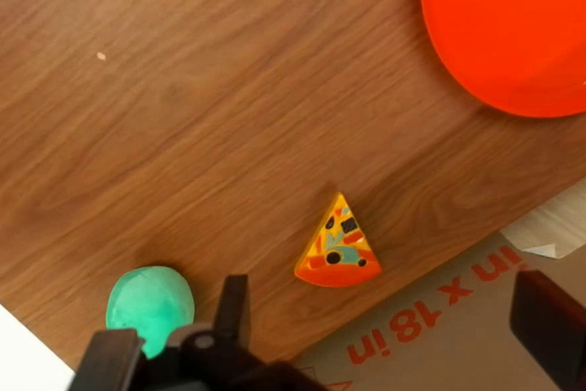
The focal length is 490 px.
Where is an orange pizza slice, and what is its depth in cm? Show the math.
Position in the image: (338, 262)
Endpoints: (315, 233), (380, 270)
Apparent size = √((380 - 315)² + (270 - 233)²) = 75 px
True size ≈ 5.6 cm
Depth = focal length · true size / apparent size = 490 · 5.6 / 75 = 36.6 cm
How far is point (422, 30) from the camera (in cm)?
31.3
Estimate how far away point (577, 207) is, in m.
0.36
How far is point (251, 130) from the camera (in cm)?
33.1
